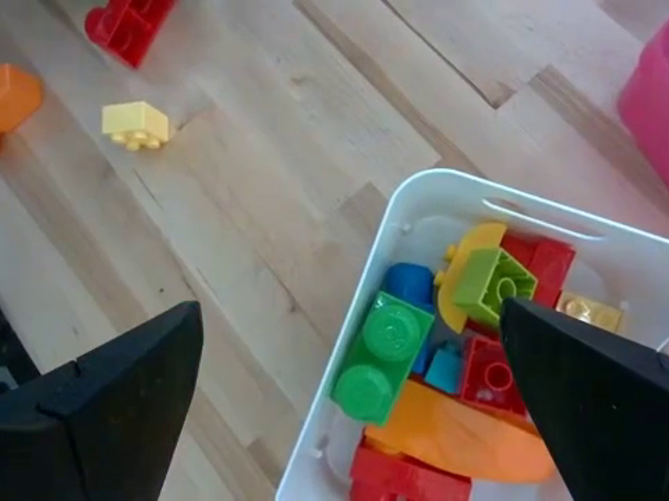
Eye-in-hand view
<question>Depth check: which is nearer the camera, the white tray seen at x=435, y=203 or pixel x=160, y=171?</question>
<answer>That would be the white tray seen at x=435, y=203.</answer>
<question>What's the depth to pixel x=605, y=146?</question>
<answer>0.273 m.</answer>
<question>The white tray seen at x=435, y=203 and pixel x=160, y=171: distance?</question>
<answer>About 0.196 m.</answer>
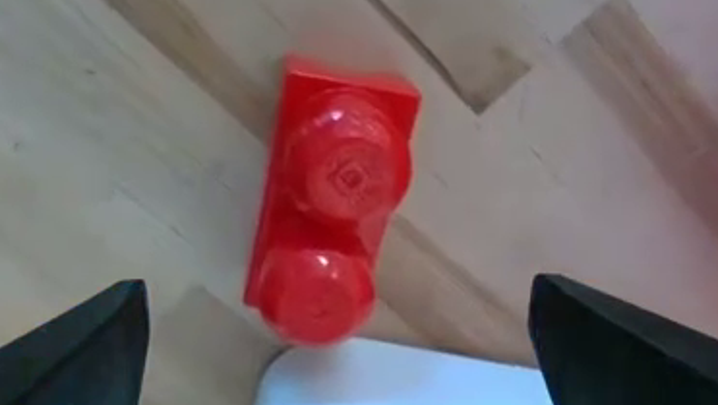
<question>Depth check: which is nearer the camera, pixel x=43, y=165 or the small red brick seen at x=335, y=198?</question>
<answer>That would be the small red brick seen at x=335, y=198.</answer>
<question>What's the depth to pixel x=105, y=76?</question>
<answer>0.152 m.</answer>
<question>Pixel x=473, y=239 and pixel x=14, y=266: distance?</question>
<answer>About 0.130 m.</answer>
